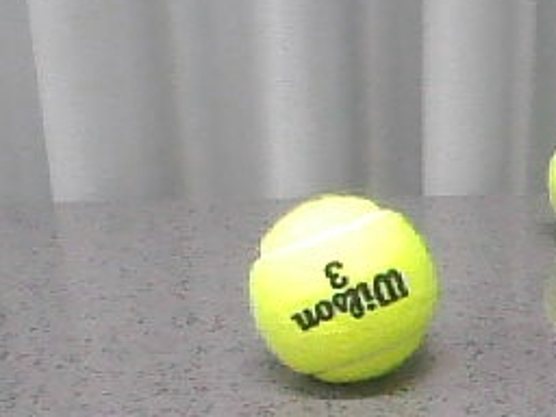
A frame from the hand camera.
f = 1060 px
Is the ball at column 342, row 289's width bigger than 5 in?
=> No.
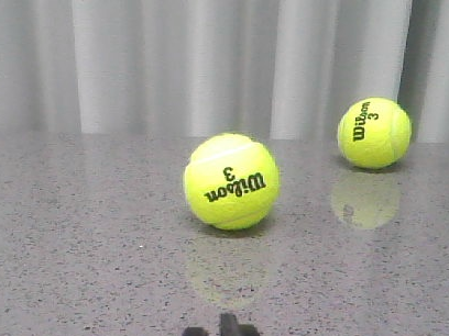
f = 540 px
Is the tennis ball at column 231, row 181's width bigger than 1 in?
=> Yes.
